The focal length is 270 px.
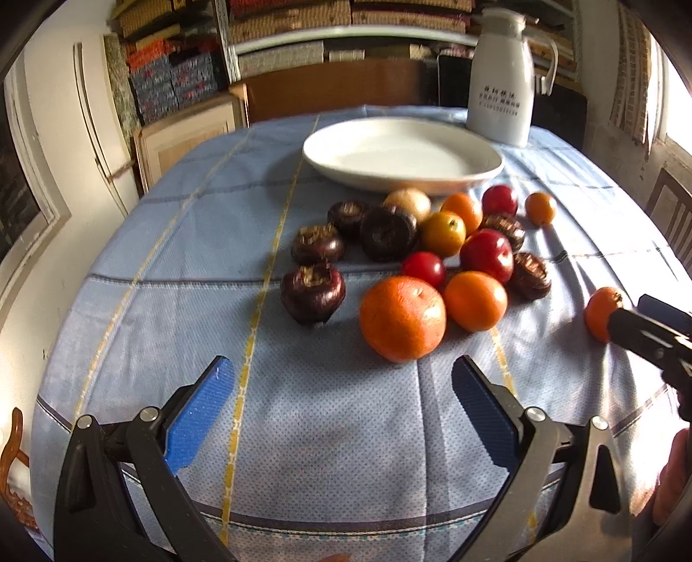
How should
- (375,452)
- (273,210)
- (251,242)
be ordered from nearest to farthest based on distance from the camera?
(375,452)
(251,242)
(273,210)

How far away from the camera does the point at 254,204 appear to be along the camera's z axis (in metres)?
0.284

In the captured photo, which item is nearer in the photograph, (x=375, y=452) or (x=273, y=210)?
(x=375, y=452)

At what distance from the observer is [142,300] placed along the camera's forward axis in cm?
19.8

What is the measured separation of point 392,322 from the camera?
12.5cm

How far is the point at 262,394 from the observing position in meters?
0.140

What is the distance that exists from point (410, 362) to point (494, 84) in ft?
1.690

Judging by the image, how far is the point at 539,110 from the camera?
2.750 ft

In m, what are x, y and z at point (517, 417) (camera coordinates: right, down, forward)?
(0.054, 0.041, 0.062)

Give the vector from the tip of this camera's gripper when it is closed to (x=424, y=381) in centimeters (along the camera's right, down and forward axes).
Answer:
(4.6, 1.9, 0.7)

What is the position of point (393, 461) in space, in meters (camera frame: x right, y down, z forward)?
(0.025, 0.088, 0.109)

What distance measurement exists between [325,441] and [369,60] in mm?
1316

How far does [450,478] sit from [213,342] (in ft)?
0.551

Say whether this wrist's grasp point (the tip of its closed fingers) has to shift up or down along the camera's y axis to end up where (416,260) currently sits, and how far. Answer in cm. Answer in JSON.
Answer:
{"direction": "up", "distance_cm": 5.0}

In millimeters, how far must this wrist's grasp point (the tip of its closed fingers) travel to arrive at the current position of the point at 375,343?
18

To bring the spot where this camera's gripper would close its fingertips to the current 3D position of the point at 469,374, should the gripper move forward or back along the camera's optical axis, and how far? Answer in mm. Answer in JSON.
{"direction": "back", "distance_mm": 38}

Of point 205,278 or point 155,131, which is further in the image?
point 155,131

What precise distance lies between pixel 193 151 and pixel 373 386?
2.030 feet

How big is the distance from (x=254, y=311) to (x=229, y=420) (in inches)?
3.14

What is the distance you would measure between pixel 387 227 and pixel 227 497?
0.203 m

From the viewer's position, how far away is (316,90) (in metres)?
0.957

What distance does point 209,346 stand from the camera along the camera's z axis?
0.164 metres

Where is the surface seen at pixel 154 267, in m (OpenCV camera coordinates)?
(-0.197, -0.018, 0.229)

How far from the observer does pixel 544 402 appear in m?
0.113

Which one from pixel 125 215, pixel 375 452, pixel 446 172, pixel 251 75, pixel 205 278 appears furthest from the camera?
pixel 125 215

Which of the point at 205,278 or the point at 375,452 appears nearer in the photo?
the point at 375,452

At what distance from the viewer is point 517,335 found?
14.8 centimetres
